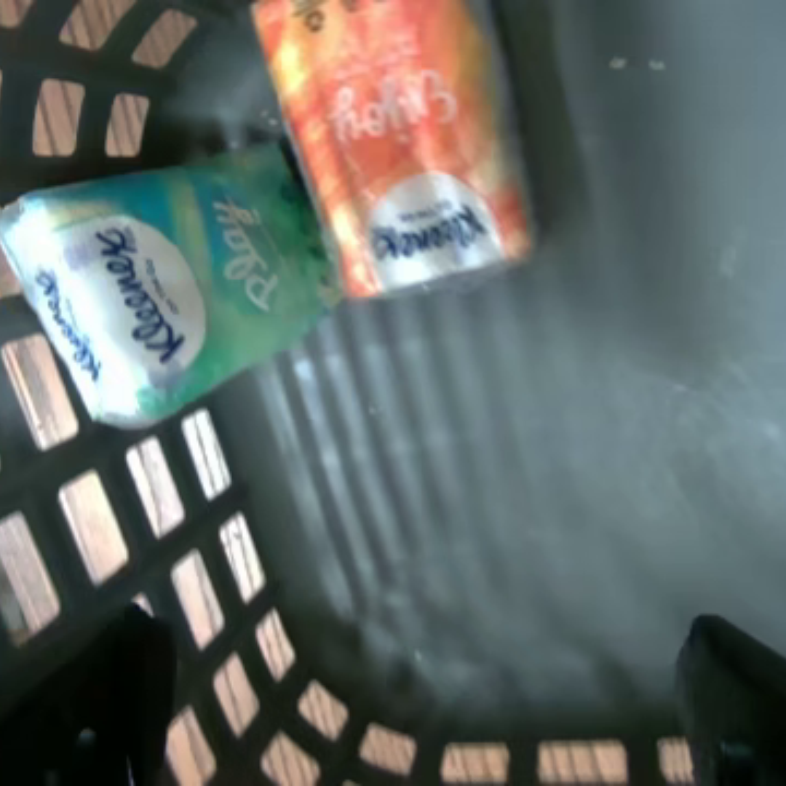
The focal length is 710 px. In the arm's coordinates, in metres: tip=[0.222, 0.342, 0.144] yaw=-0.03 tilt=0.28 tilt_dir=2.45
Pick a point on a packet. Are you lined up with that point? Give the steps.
Packet: at (167, 258)
Where the gripper would land: (513, 397)
Error right in the image ≈ -0.072 m
Error up in the image ≈ 0.044 m
Image right, in the arm's axes = (cos(yaw), sin(yaw)) = (cos(-0.03), sin(-0.03)) = (1.000, -0.030)
Image up, in the arm's axes = (-sin(yaw), cos(yaw)) = (0.030, 1.000)
Move = error right * image right + error up * image up = -0.072 * (1.000, -0.030) + 0.044 * (0.030, 1.000) = (-0.071, 0.046) m
New position = tip + move = (0.222, 0.342) + (-0.071, 0.046) = (0.151, 0.388) m
Length of the move = sqrt((-0.071)^2 + 0.046^2) = 0.085 m
Lined up (within 0.02 m)? 0.085 >= 0.02, so no
